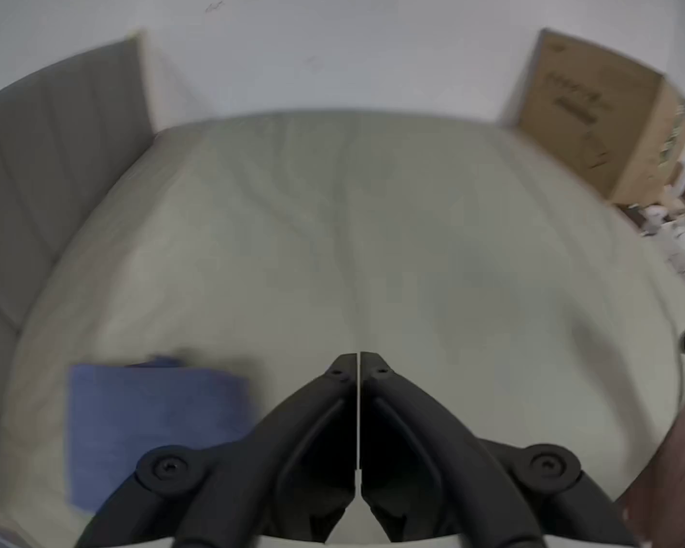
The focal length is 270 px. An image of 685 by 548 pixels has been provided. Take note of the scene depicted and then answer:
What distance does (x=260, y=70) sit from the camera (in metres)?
0.703

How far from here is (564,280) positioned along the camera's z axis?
375mm

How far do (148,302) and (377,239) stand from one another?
351 mm

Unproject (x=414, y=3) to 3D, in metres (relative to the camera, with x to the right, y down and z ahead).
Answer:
(0.228, -0.877, 0.573)

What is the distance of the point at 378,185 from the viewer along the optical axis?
0.521 meters

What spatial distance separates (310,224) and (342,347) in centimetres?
21.7

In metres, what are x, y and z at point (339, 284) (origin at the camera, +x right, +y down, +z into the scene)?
(-0.004, 0.014, 0.359)

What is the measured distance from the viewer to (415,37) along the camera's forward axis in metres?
0.674

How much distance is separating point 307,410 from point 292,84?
3.182 feet

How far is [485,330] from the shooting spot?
31.8 centimetres

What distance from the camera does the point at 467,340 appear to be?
0.309 m

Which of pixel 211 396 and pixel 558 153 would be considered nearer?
pixel 211 396

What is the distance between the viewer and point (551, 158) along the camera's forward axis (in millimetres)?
768

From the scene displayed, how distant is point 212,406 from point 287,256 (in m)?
0.228

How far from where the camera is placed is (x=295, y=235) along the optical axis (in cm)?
41.7

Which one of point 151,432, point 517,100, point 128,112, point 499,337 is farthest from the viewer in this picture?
point 517,100

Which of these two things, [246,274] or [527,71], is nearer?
[246,274]

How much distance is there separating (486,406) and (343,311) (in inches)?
7.90

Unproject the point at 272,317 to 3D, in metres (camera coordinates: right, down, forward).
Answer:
(-0.084, 0.053, 0.323)

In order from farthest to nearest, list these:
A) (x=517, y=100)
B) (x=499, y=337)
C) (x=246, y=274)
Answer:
(x=517, y=100) > (x=246, y=274) > (x=499, y=337)

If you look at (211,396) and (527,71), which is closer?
(211,396)

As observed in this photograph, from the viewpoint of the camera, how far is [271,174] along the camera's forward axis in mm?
536

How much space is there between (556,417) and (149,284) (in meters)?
0.563
